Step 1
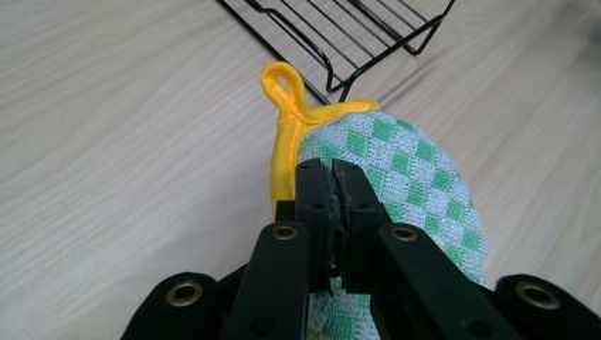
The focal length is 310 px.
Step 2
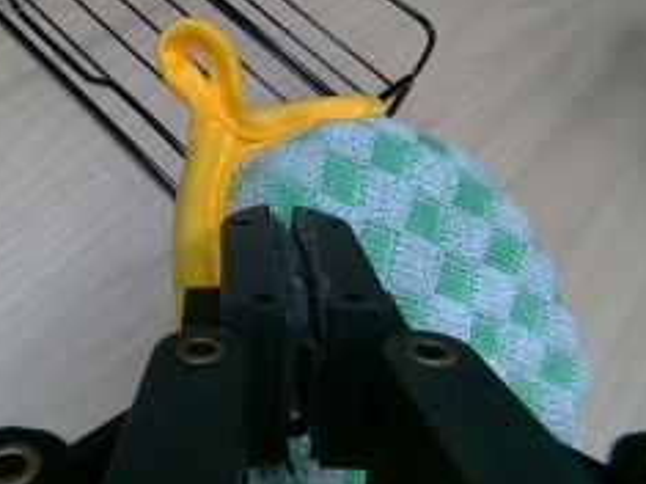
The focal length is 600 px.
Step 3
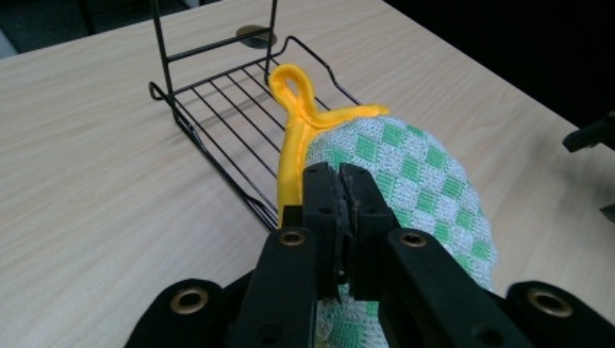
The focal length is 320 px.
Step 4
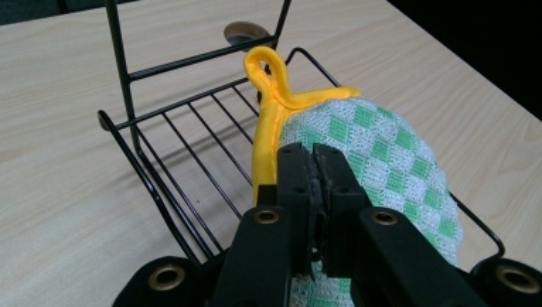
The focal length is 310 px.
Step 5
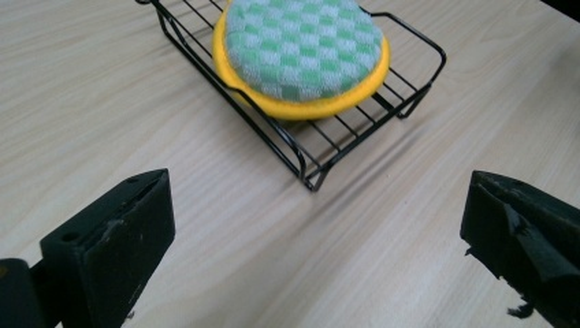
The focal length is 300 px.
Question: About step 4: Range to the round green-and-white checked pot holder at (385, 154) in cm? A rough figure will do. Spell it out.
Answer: thirteen centimetres

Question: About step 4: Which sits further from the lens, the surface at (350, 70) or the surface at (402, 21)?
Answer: the surface at (402, 21)

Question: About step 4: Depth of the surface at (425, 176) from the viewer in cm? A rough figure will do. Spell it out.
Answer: fourteen centimetres

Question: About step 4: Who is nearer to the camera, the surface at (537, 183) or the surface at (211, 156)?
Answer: the surface at (211, 156)

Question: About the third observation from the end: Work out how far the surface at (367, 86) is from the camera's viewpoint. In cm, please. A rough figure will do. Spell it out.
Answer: thirty-seven centimetres

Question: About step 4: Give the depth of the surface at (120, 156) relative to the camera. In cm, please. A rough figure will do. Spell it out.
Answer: twenty centimetres

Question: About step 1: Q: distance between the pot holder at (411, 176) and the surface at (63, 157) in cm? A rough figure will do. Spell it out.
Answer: twenty-one centimetres

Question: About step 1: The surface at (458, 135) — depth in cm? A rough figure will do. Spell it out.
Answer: twenty-five centimetres

